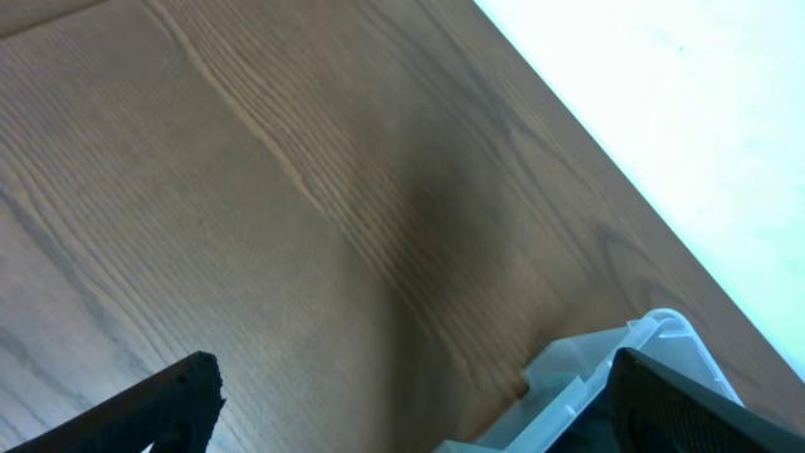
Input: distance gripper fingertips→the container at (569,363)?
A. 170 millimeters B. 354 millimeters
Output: B. 354 millimeters
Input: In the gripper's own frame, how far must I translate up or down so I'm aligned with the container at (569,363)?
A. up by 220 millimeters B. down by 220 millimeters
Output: B. down by 220 millimeters
